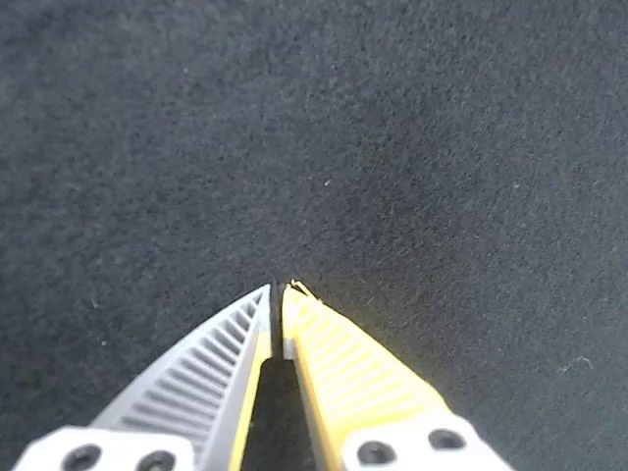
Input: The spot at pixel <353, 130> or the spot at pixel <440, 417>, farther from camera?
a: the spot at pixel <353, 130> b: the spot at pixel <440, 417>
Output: a: the spot at pixel <353, 130>
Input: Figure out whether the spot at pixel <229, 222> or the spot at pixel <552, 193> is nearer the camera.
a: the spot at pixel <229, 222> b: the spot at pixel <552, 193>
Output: a: the spot at pixel <229, 222>
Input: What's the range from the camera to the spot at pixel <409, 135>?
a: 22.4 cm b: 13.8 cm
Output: b: 13.8 cm
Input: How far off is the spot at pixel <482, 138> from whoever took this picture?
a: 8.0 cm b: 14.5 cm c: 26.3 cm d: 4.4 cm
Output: b: 14.5 cm
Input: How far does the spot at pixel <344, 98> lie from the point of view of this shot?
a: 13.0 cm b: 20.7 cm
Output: a: 13.0 cm
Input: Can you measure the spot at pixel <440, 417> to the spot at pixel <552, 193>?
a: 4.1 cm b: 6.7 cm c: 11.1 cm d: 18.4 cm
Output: c: 11.1 cm
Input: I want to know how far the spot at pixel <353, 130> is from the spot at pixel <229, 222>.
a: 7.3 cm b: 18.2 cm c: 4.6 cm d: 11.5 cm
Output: c: 4.6 cm
